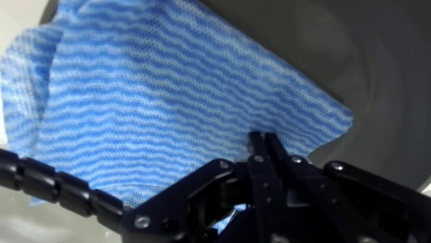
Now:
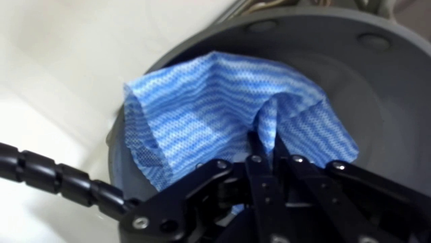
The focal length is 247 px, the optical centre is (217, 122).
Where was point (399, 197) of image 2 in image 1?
on the gripper
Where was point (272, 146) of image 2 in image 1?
moved
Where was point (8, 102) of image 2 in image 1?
out of view
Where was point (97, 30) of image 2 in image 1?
out of view
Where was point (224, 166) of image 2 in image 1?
on the gripper
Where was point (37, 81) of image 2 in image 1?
out of view
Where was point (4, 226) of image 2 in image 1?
out of view
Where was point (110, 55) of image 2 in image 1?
out of view
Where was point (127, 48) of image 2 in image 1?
out of view
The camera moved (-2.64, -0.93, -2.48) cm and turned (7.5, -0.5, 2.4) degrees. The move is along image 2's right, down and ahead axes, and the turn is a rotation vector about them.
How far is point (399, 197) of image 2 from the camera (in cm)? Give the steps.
Match in image 1: it moves with the camera, so can't triangulate
Depth ≈ 9.7 cm
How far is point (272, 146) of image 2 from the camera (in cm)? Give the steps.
Match in image 1: it moved, so can't triangulate
Depth ≈ 14.6 cm
